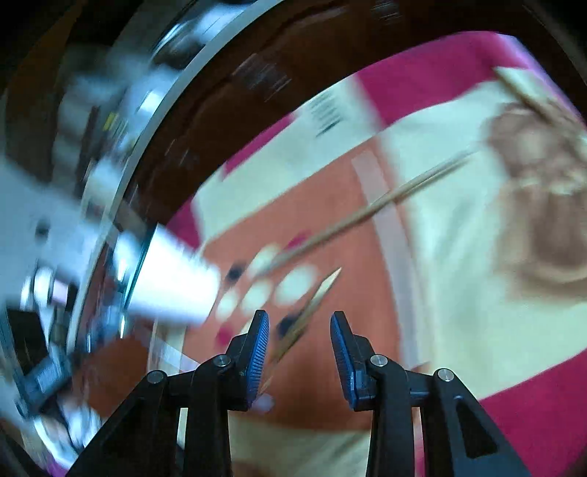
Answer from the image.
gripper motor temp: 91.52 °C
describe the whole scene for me It's a tilted, shallow-focus view of a colourful cloth in cream, magenta and rusty orange, with thin wooden sticks lying on it. A white object with a teal edge sits on the left, and dark glossy wood and blurry clutter fill the background.
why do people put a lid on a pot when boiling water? The lid traps heat and steam, so the water boils faster.
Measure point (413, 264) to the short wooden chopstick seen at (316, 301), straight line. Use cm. 8.6 centimeters
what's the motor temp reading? 91.52 °C
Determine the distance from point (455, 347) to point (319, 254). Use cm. 14.1 centimeters
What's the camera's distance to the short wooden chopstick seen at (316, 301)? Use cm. 19.0 centimeters
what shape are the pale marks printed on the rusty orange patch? They're roundish spots, like ovals.
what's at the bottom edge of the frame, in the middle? Those are the two black fingers of the gripper.
